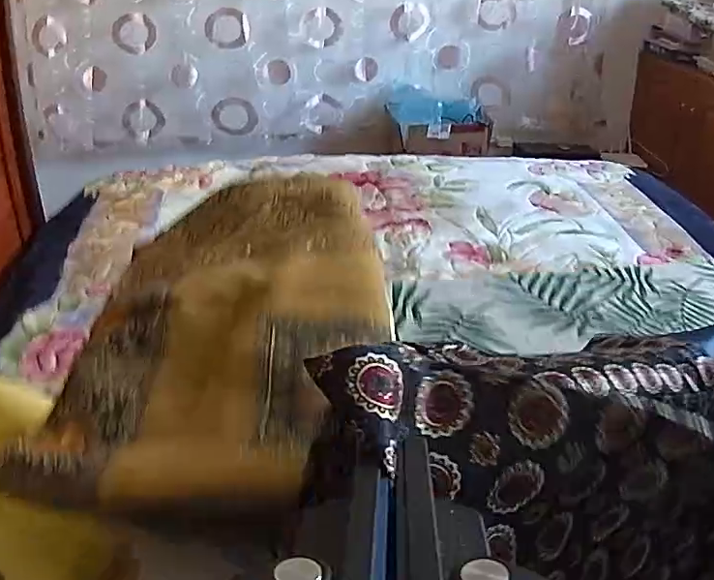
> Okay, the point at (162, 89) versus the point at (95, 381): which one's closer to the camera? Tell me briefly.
That's the point at (95, 381).
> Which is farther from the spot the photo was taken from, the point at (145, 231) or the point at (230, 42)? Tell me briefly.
The point at (230, 42) is the more distant one.
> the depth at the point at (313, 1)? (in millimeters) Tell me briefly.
Somewhere near 1802 mm.
